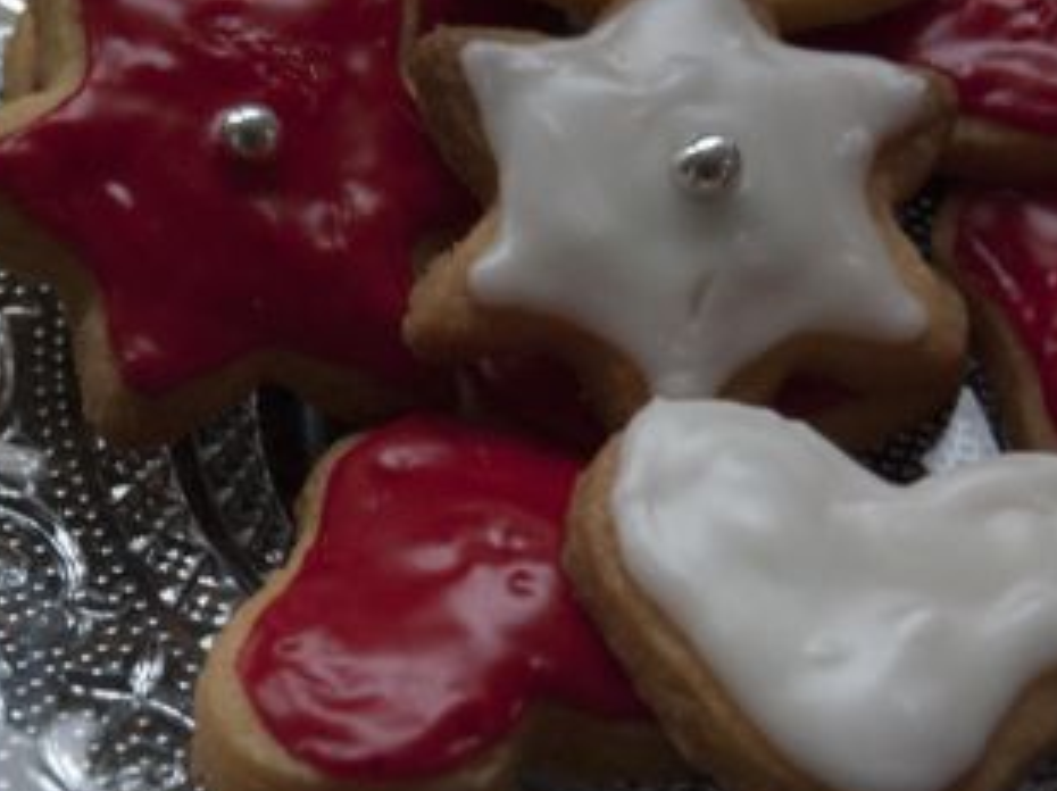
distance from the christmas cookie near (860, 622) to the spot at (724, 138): 2.1 inches
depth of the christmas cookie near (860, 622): 14.9 inches
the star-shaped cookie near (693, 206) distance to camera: 15.8 inches
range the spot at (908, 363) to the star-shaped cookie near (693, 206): 1.0 inches
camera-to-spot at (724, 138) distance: 15.9 inches
